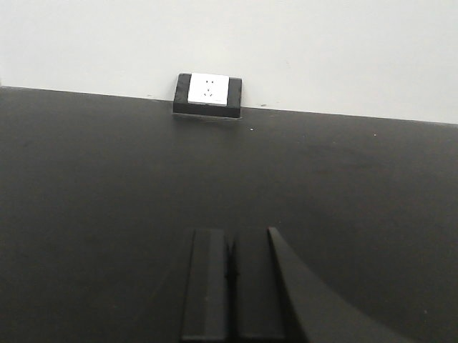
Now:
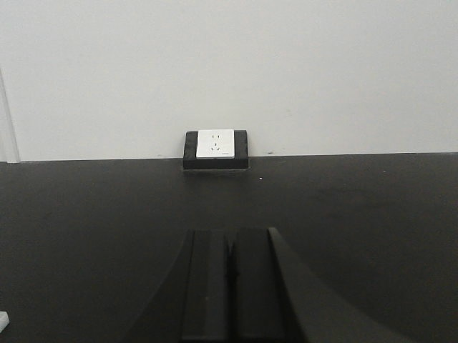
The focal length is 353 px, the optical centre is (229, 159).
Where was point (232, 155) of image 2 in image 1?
[224, 103]
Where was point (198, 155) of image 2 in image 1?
[190, 99]
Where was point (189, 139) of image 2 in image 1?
[181, 81]
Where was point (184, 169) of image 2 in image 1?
[174, 112]
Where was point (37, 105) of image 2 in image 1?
[21, 26]
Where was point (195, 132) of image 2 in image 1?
[188, 75]
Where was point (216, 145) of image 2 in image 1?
[209, 91]
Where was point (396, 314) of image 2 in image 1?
[372, 270]
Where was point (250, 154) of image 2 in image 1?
[242, 104]
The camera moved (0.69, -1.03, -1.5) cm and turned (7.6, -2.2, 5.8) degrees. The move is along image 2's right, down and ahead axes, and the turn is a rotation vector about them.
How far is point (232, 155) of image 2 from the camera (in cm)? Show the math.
Match in image 1: (224, 103)
Lens distortion: small
Corrected for the turn = (224, 103) rotated by (-7.6, 2.2, -5.8) degrees = (234, 150)
Parallax in y = 150 - 155 = -5 px, too small to triangulate
Depth by eye ~ 78.5 cm
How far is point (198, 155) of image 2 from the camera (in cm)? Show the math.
Match in image 1: (190, 99)
Lens distortion: small
Corrected for the turn = (190, 99) rotated by (-7.6, 2.2, -5.8) degrees = (201, 150)
Parallax in y = 150 - 155 = -5 px, too small to triangulate
Depth by eye ~ 79.0 cm
